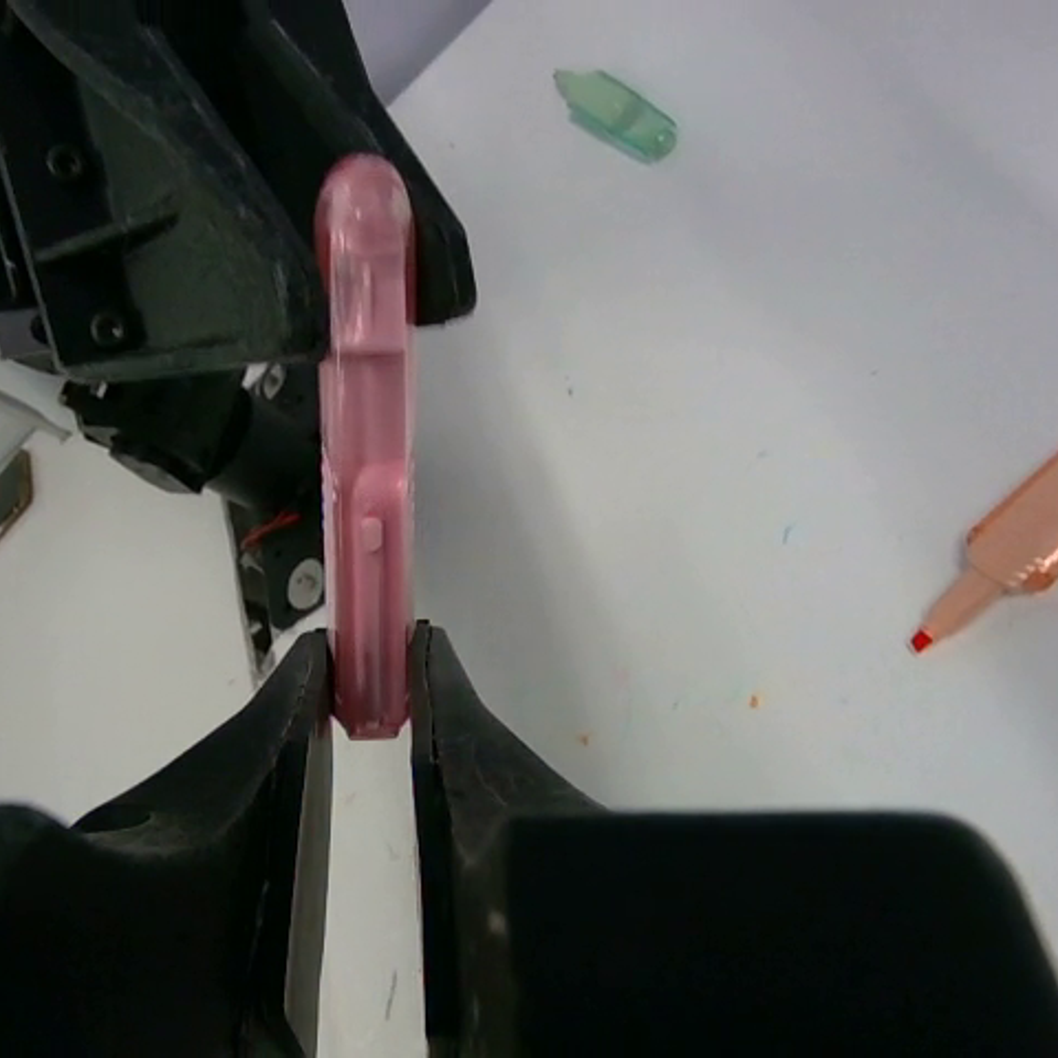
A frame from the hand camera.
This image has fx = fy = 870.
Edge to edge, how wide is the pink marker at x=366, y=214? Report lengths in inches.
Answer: Maybe 0.5 in.
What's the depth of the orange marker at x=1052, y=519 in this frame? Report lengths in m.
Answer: The orange marker at x=1052, y=519 sits about 0.261 m away.
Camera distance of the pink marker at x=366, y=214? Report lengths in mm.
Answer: About 114 mm from the camera.
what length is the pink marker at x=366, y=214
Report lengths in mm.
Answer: Roughly 82 mm at its longest.
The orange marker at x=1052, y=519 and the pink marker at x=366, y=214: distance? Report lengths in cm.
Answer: I get 25.1 cm.
